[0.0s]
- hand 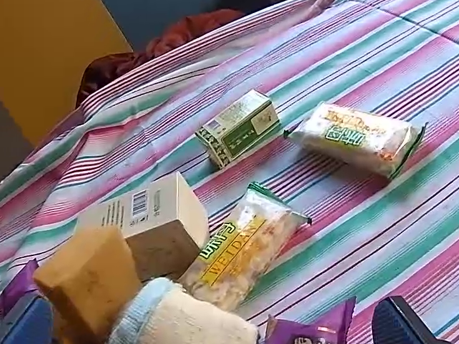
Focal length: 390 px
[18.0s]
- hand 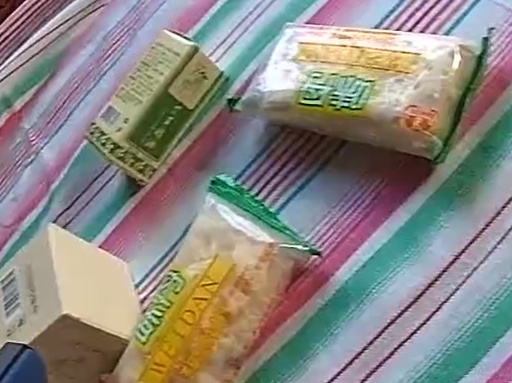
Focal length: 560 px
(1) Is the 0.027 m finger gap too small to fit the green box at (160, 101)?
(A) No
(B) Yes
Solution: B
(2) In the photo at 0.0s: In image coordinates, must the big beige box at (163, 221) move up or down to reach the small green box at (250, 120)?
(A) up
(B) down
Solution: A
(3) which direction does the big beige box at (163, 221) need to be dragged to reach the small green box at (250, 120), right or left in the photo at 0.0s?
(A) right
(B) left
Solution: A
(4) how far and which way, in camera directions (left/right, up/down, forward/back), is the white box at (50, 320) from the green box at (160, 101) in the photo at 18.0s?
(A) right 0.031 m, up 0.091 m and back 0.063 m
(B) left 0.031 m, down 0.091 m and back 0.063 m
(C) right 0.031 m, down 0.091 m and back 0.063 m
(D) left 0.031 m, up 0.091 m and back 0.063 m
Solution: B
